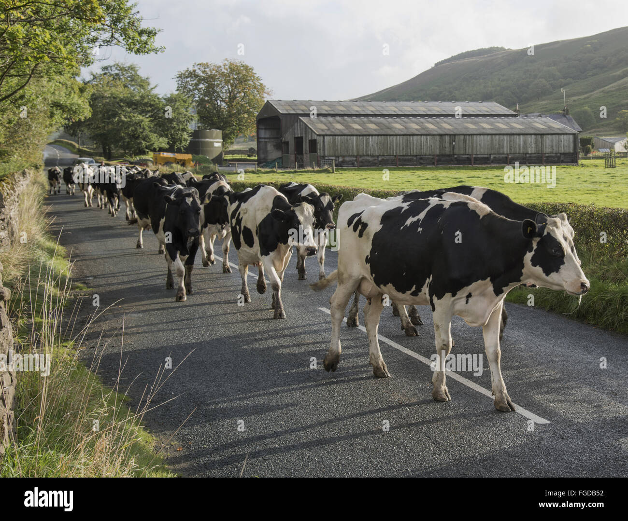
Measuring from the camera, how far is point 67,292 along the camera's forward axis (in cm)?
1111

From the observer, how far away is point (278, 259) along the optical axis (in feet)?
34.6

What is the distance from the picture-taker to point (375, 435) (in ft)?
18.2

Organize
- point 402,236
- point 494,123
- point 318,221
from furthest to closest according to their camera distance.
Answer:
point 494,123, point 318,221, point 402,236

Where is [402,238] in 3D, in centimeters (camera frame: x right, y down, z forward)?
(106, -27, 673)

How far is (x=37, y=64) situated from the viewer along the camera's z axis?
18.4 m

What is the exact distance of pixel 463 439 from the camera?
537 cm

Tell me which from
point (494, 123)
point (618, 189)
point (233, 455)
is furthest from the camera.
point (494, 123)

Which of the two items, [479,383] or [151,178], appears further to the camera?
[151,178]

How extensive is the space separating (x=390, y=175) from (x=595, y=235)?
1287 inches

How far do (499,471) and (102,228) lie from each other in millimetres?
20717

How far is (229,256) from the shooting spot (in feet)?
54.2

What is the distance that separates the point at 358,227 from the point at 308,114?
198 feet

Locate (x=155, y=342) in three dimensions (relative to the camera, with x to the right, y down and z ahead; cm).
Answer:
(-246, 127, 874)

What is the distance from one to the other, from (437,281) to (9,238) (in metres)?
11.8

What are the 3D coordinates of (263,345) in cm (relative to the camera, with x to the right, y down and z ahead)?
(-76, 128, 850)

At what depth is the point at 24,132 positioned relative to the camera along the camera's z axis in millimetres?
32469

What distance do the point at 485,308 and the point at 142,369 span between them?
451 centimetres

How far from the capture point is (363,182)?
34781 millimetres

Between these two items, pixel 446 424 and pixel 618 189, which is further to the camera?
pixel 618 189

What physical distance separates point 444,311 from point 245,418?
2451mm

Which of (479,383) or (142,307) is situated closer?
(479,383)

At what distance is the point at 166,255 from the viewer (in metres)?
12.5
